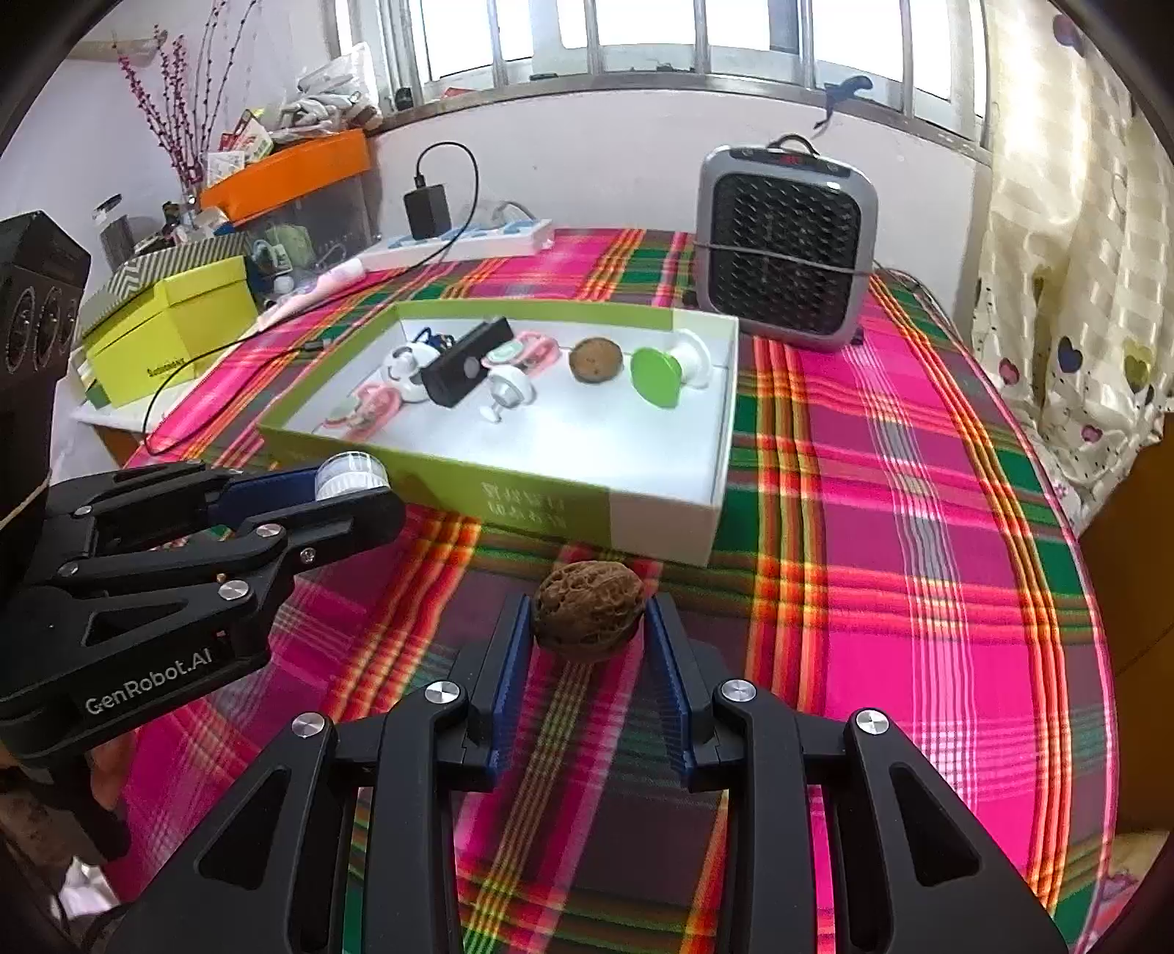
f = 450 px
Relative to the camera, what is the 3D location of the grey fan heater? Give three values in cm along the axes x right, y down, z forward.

(11.9, -16.1, 21.3)

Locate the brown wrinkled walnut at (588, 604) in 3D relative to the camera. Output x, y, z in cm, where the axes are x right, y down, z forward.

(0.1, 2.7, 10.7)

